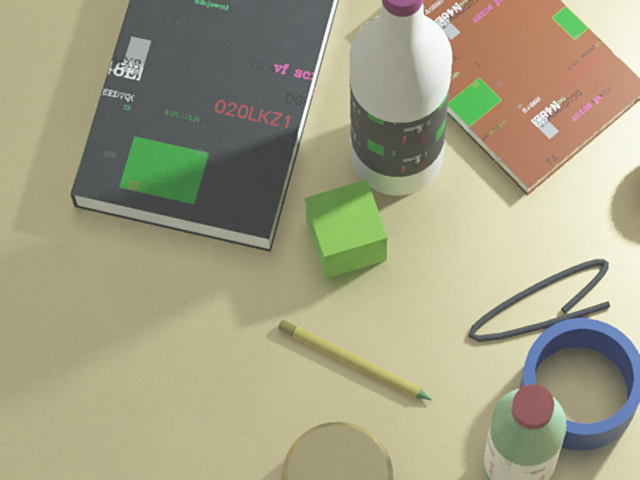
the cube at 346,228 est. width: 0.06 metres.
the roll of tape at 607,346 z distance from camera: 1.77 metres.
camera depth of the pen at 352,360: 1.78 metres.
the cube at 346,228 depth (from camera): 1.78 metres.
